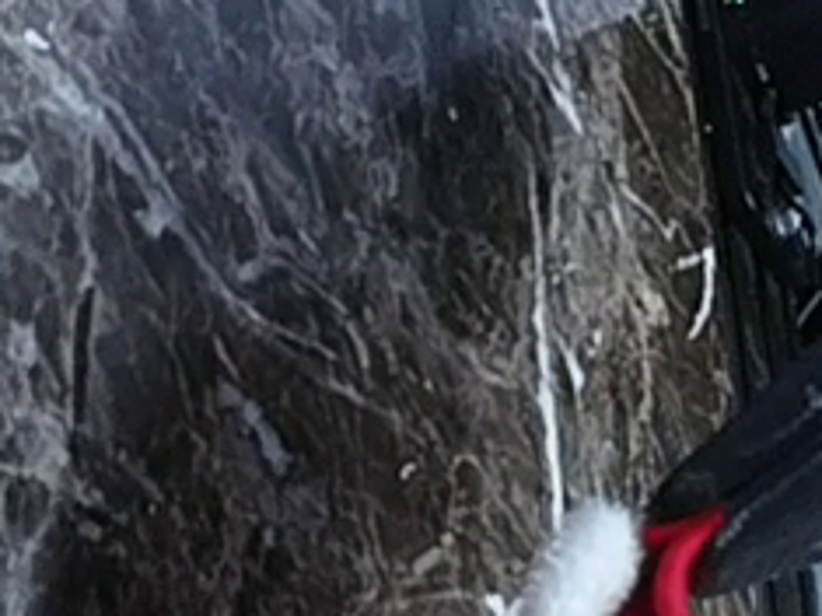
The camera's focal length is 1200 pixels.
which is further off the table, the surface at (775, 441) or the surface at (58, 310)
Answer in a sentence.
It's the surface at (775, 441).
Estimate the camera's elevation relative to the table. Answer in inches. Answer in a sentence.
The camera is at 4.0 inches.
